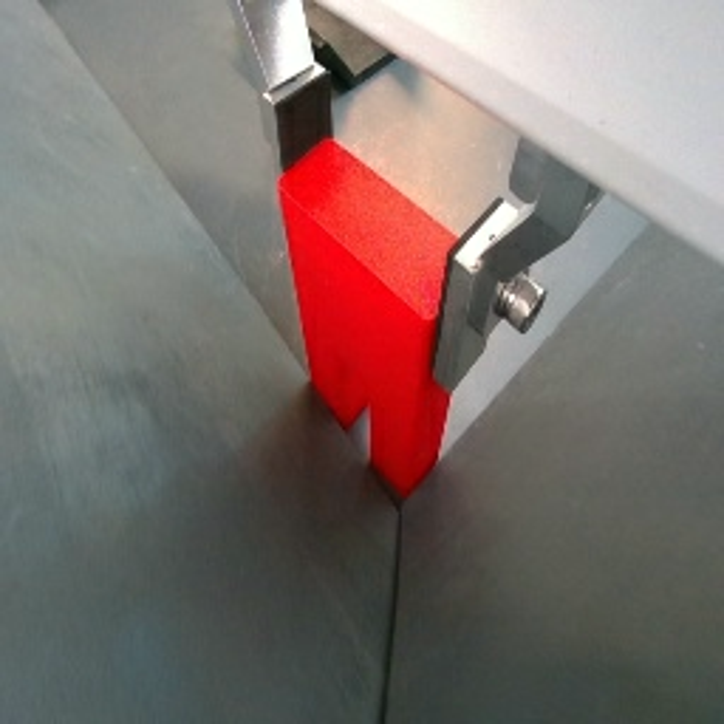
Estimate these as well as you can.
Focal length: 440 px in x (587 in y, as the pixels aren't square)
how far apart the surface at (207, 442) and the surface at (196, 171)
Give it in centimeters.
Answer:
Straight-line distance, the surface at (207, 442) to the surface at (196, 171): 20.1 centimeters.
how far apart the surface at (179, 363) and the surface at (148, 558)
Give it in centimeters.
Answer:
Straight-line distance, the surface at (179, 363) to the surface at (148, 558): 6.9 centimeters.
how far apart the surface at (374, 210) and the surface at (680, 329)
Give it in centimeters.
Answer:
Straight-line distance, the surface at (374, 210) to the surface at (680, 329): 12.1 centimeters.
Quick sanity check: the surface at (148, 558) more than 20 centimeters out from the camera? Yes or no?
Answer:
no
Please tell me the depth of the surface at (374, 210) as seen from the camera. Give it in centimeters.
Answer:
The camera sees the surface at (374, 210) at a depth of 14.1 centimeters.
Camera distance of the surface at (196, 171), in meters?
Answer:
The depth of the surface at (196, 171) is 0.301 meters.
